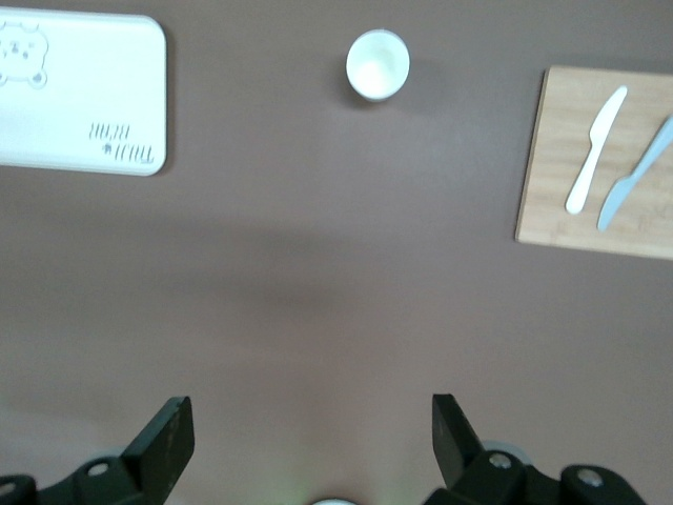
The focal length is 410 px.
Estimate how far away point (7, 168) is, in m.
0.640
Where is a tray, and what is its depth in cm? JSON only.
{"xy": [78, 117], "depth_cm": 61.3}
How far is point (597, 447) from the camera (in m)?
0.641
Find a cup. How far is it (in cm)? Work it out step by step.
Position in the image: (376, 65)
Endpoints: (346, 65), (409, 65)
Span in pixels = 409 - 346 = 63 px
Actual span: about 7.8 cm
Distance = focal length * actual span / span in pixels = 410 * 7.8 / 63 = 50.8 cm
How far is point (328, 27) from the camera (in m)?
0.566
